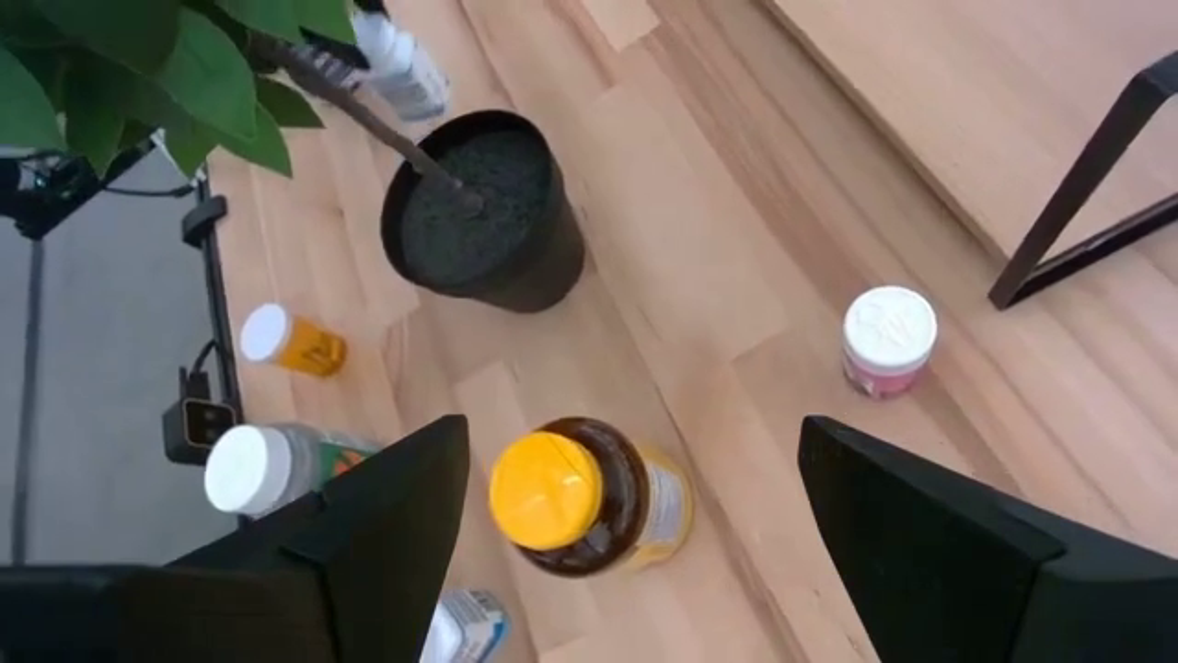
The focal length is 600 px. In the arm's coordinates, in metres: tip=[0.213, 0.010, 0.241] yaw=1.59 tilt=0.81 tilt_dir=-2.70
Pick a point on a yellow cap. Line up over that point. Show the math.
Yellow cap: pixel (545, 476)
Where the gripper would land: (789, 519)
Error right in the picture: about -0.081 m
Error up in the picture: about 0.012 m
Picture right, in the arm's axes = (cos(yaw), sin(yaw)) = (cos(1.59), sin(1.59)) = (-0.019, 1.000)
Picture up, in the arm's axes = (-sin(yaw), cos(yaw)) = (-1.000, -0.019)
Move = error right * picture right + error up * picture up = -0.081 * (-0.019, 1.000) + 0.012 * (-1.000, -0.019) = (-0.010, -0.081) m
New position = tip + move = (0.213, 0.010) + (-0.010, -0.081) = (0.203, -0.071) m
Distance to move = sqrt((-0.010)^2 + (-0.081)^2) = 0.082 m
Lined up already (within 0.02 m)? 0.082 >= 0.02, so no
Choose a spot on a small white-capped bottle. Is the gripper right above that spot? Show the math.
Small white-capped bottle: pixel (402, 74)
Where the gripper would land: (789, 519)
Error right in the picture: about -0.235 m
Error up in the picture: about 0.324 m
Picture right, in the arm's axes = (cos(yaw), sin(yaw)) = (cos(1.59), sin(1.59)) = (-0.019, 1.000)
Picture up, in the arm's axes = (-sin(yaw), cos(yaw)) = (-1.000, -0.019)
Move = error right * picture right + error up * picture up = -0.235 * (-0.019, 1.000) + 0.324 * (-1.000, -0.019) = (-0.320, -0.241) m
New position = tip + move = (0.213, 0.010) + (-0.320, -0.241) = (-0.107, -0.231) m
Distance to move = sqrt((-0.320)^2 + (-0.241)^2) = 0.401 m
Lined up (within 0.02 m)? 0.401 >= 0.02, so no
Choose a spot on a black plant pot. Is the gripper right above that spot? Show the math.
Black plant pot: pixel (505, 260)
Where the gripper would land: (789, 519)
Error right in the picture: about -0.128 m
Error up in the picture: about 0.137 m
Picture right, in the arm's axes = (cos(yaw), sin(yaw)) = (cos(1.59), sin(1.59)) = (-0.019, 1.000)
Picture up, in the arm's axes = (-sin(yaw), cos(yaw)) = (-1.000, -0.019)
Move = error right * picture right + error up * picture up = -0.128 * (-0.019, 1.000) + 0.137 * (-1.000, -0.019) = (-0.135, -0.131) m
New position = tip + move = (0.213, 0.010) + (-0.135, -0.131) = (0.078, -0.121) m
Distance to move = sqrt((-0.135)^2 + (-0.131)^2) = 0.188 m
Lined up (within 0.02 m)? 0.188 >= 0.02, so no
